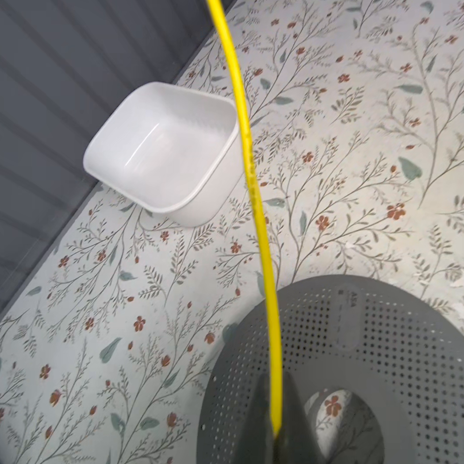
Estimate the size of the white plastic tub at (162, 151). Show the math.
Actual span ≈ 17.9 cm
Opposite edges: (138, 203), (205, 93)
Span in the image = √((205 - 138)² + (203 - 93)²) = 129 px
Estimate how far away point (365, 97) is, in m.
0.384
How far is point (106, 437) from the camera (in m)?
0.308
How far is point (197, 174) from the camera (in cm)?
43.0
